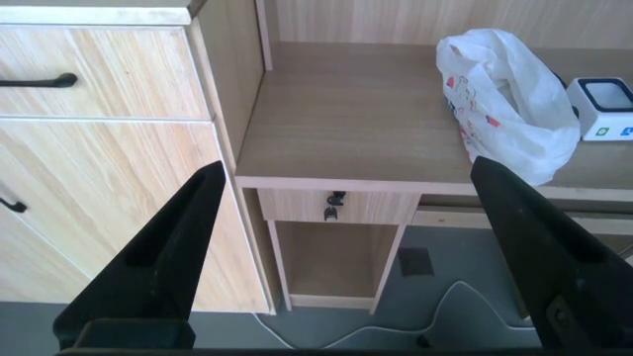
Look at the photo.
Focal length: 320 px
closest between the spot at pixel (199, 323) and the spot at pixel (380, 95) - The spot at pixel (380, 95)
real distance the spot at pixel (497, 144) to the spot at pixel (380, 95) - 26.5 cm
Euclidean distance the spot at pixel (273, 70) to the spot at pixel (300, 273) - 63.3 cm
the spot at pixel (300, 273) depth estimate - 105.1 cm
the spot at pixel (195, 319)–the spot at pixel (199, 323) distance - 2.1 cm
